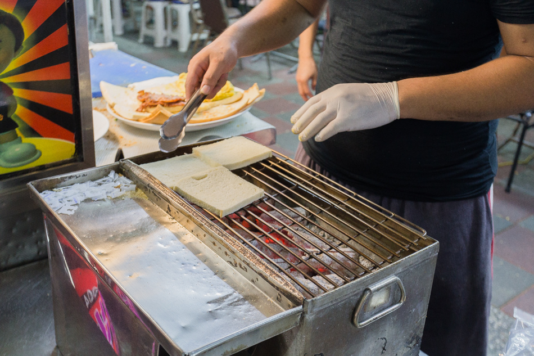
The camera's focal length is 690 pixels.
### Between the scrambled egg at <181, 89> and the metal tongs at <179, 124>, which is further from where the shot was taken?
the scrambled egg

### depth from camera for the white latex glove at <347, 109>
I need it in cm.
roughly 106.6 cm

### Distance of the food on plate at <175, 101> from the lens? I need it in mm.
roughly 1475 mm

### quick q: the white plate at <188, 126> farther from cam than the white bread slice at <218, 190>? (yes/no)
yes

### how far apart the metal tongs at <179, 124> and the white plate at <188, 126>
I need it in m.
roughly 0.257 m

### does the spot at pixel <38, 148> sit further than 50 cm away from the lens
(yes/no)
yes

